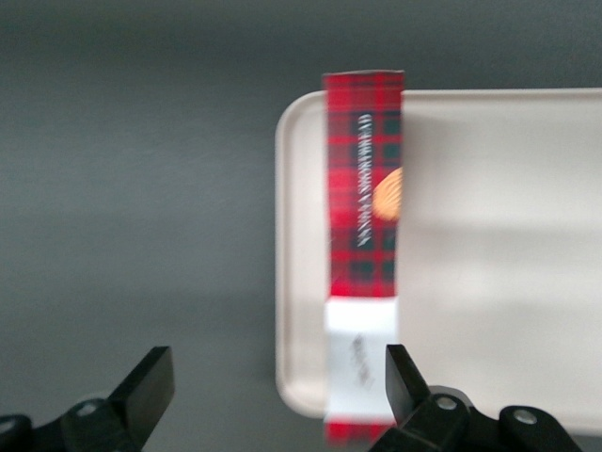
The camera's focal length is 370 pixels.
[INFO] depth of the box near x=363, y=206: 216 millimeters.
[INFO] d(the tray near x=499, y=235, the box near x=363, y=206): 148 millimeters.
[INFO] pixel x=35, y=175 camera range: 326 millimeters.
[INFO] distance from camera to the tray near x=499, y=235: 296 millimeters.
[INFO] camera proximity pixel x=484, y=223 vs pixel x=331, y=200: Pixel x=331, y=200.
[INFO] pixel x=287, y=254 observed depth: 311 millimeters.
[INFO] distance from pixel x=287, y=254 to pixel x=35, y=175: 238 millimeters.
